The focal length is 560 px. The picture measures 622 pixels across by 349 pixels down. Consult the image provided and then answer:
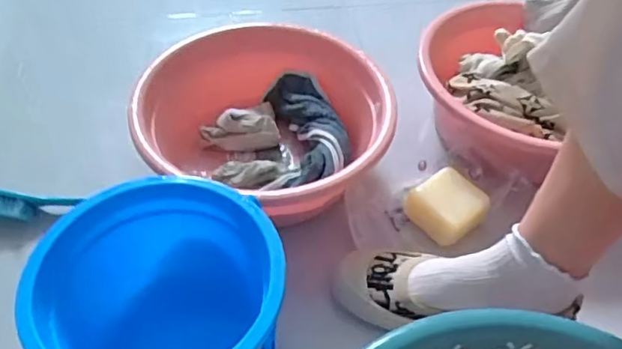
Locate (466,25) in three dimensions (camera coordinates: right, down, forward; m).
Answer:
(0.231, -0.222, 0.829)

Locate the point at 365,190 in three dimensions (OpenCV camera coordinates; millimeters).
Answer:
(66, 20, 679)

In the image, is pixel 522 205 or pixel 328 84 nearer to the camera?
pixel 522 205

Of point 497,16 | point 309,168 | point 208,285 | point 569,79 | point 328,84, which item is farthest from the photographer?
point 497,16

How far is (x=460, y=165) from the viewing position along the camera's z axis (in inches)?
28.42

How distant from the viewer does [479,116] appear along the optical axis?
2.176ft

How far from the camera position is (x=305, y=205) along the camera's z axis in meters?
0.657

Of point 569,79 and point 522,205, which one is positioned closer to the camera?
point 569,79

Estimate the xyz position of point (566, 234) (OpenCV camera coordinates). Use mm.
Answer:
(225, 52, 491)

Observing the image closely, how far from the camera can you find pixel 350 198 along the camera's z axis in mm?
665

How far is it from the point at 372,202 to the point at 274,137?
0.160 metres

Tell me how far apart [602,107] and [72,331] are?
52.3 cm

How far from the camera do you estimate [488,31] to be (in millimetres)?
832

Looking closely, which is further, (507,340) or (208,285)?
(208,285)

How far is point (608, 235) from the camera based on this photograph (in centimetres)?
48.4

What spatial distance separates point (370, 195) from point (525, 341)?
276 mm

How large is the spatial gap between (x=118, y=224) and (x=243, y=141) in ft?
0.798

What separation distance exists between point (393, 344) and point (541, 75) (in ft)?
0.807

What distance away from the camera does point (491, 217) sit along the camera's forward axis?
65.3 cm

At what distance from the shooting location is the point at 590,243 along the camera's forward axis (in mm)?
489

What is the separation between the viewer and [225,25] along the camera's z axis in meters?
1.013

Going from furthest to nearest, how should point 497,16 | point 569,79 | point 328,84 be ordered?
point 497,16 > point 328,84 > point 569,79

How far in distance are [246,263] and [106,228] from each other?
0.472 ft
